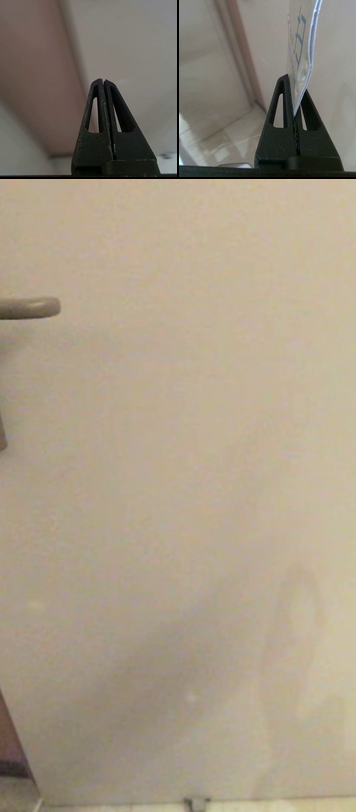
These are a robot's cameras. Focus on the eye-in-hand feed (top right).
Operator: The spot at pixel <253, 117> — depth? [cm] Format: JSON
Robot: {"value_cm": 116.5}
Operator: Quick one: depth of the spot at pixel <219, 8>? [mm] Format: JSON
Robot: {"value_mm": 825}
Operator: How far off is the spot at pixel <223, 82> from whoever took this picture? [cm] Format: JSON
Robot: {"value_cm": 102.0}
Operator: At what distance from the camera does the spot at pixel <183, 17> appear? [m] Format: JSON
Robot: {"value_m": 0.755}
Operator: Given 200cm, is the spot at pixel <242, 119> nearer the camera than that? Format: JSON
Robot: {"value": true}
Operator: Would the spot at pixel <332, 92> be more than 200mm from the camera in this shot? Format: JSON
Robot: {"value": true}
